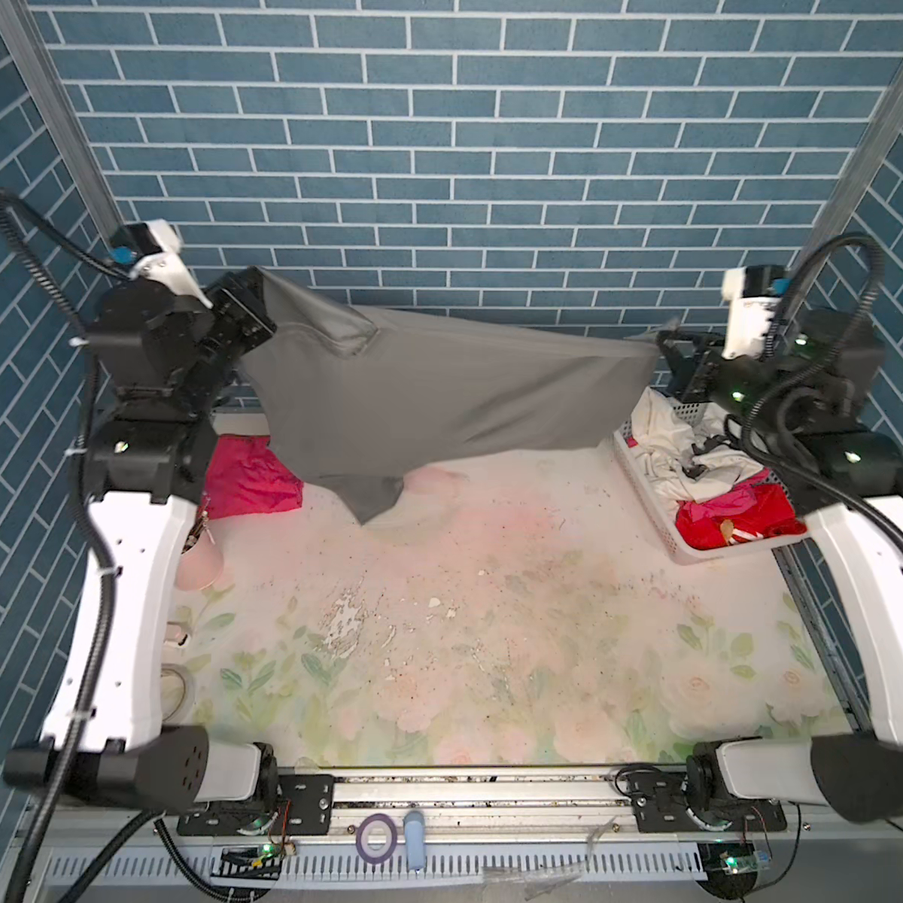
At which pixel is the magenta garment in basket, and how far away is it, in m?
(715, 506), 1.010 m
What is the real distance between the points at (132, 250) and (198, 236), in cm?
54.1
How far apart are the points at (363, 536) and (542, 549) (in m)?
0.334
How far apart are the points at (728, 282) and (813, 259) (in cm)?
8.7
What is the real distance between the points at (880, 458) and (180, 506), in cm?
57.1
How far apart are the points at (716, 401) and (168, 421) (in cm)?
52.9
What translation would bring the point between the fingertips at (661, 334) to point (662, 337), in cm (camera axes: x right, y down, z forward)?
-0.2, 0.5, -0.6
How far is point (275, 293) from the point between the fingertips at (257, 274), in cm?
2.8
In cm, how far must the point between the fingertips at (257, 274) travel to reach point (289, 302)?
4.3
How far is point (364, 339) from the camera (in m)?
0.666
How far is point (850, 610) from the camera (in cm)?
44.8
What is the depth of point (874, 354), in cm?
44.3
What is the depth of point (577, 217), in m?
0.930
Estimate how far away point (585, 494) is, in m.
1.089
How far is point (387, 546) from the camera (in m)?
1.021
